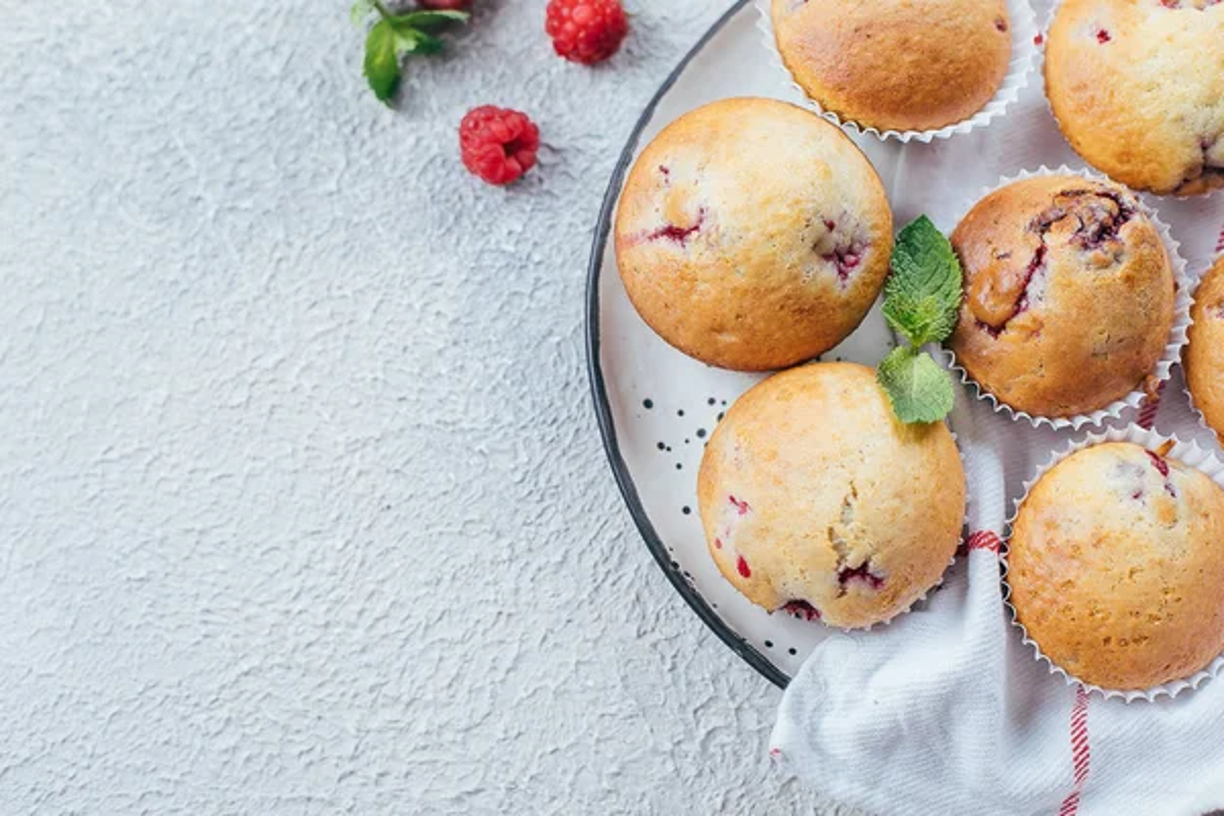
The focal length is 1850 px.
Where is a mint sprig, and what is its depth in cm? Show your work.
Position in the image: (921, 321)
Edge pixels: (914, 421), (925, 217)
Size in pixels = √((925 − 914)² + (421 − 217)²) = 204 px
Physical size ≈ 5.1 cm
Distance from the camera = focal length × physical size / size in pixels = 1850 × 5.1 / 204 = 46.2 cm
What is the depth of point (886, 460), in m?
0.444
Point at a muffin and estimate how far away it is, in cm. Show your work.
Position in the image: (753, 235)
Edge pixels: (619, 211), (888, 260)
Size in pixels = √((888 − 619)² + (260 − 211)²) = 273 px
Physical size ≈ 6.6 cm
Distance from the camera = focal length × physical size / size in pixels = 1850 × 6.6 / 273 = 44.7 cm
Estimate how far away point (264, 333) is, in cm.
54.2
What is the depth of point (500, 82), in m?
0.538
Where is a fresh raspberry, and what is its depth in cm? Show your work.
Position in the image: (498, 143)
Edge pixels: (460, 127), (533, 160)
Size in pixels = √((533 − 460)² + (160 − 127)²) = 80 px
Physical size ≈ 2.3 cm
Distance from the camera = focal length × physical size / size in pixels = 1850 × 2.3 / 80 = 53.2 cm
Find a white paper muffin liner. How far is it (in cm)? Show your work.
Position in the image: (1169, 345)
Edge pixels: (1059, 429), (1139, 196)
Size in pixels = √((1139 − 1059)² + (429 − 196)²) = 246 px
Physical size ≈ 6.3 cm
Distance from the camera = focal length × physical size / size in pixels = 1850 × 6.3 / 246 = 47.4 cm
